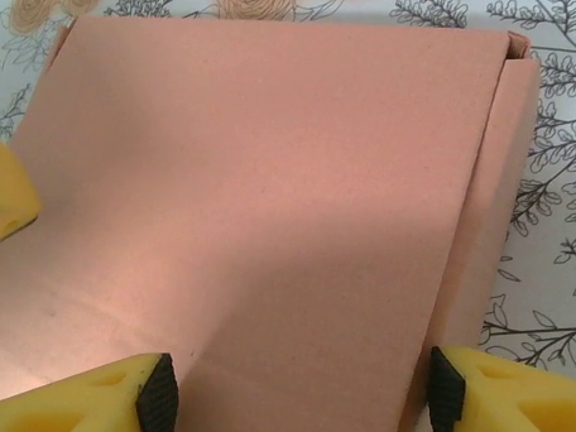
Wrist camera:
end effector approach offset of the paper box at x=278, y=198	0.025 metres.
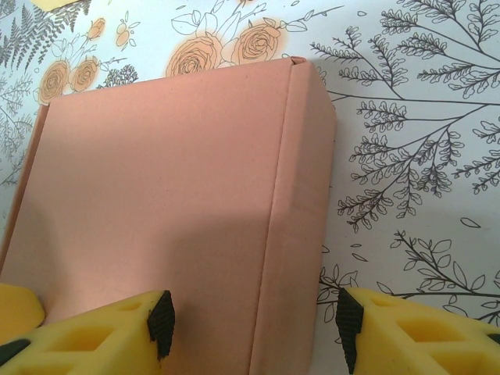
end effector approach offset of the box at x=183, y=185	0.026 metres.
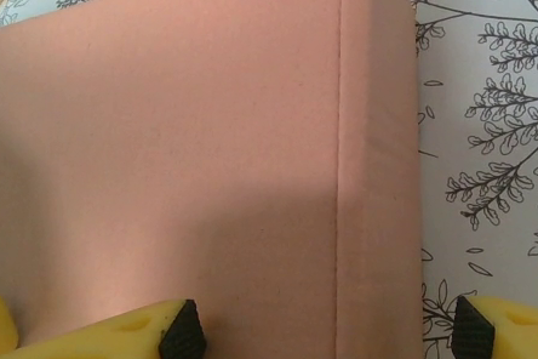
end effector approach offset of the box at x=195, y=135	0.028 metres.
